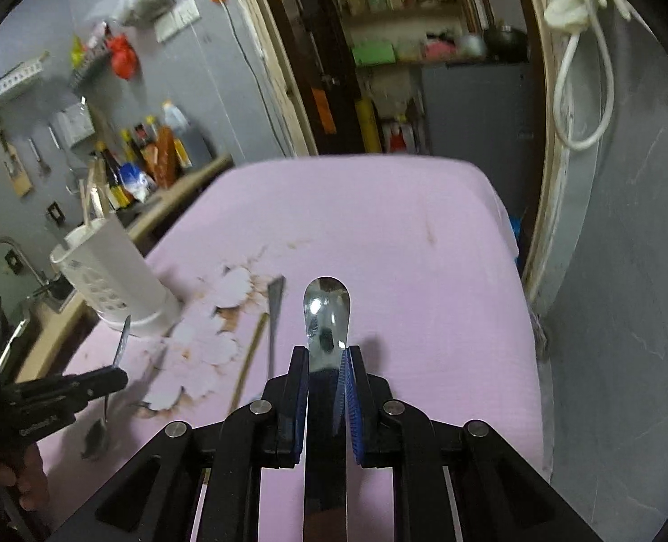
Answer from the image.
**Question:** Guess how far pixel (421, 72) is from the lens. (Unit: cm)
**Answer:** 74.1

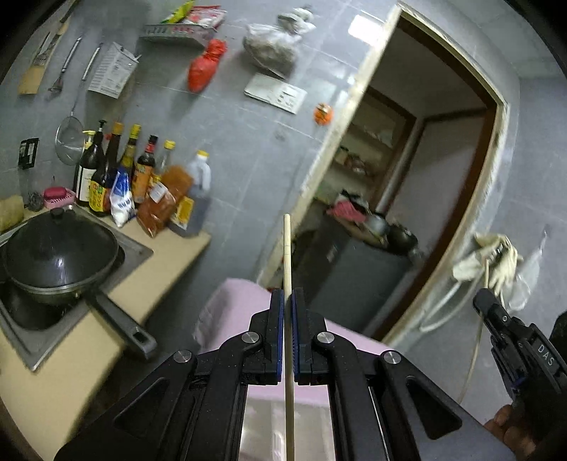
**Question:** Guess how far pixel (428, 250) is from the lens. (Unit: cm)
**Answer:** 108.3

